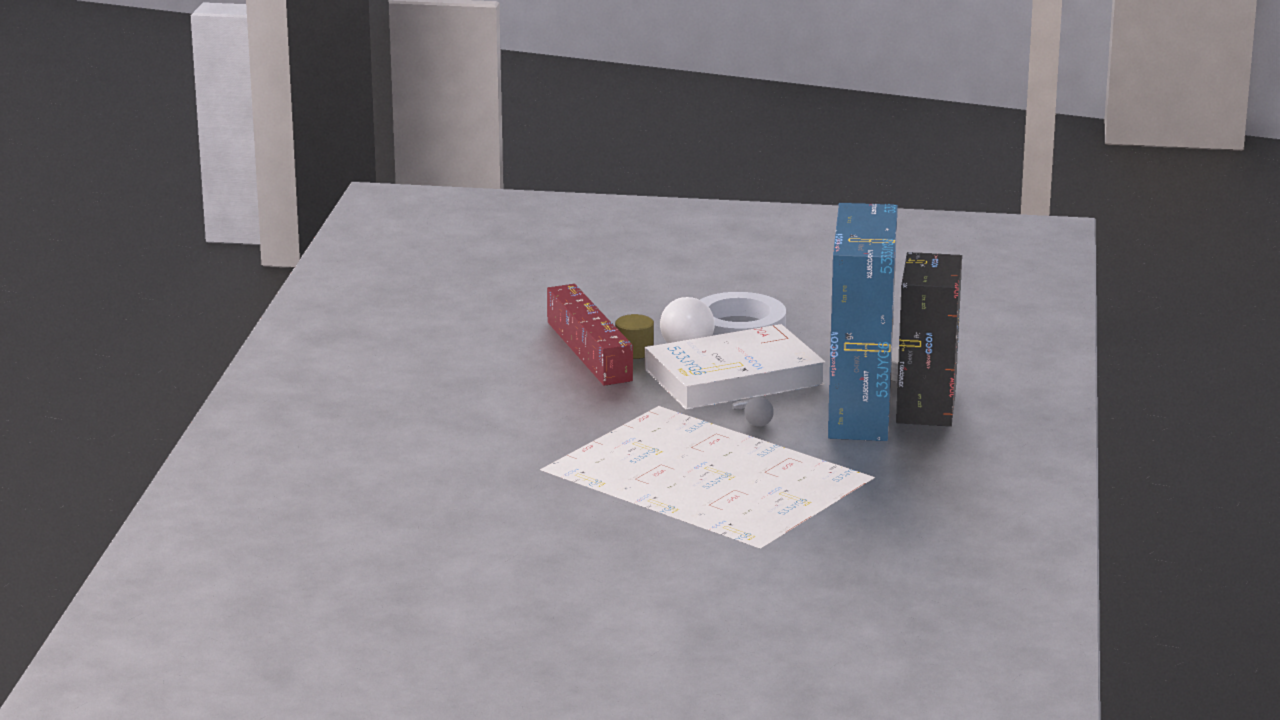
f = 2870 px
Query: How far into the scene is the box at (928,338), counting from the camera?
Result: 318 cm
Query: How far into the scene is the book at (734,366), counting from the camera?
Result: 330 cm
Query: How far into the scene is the point at (593,467), counting from the camera?
Result: 313 cm
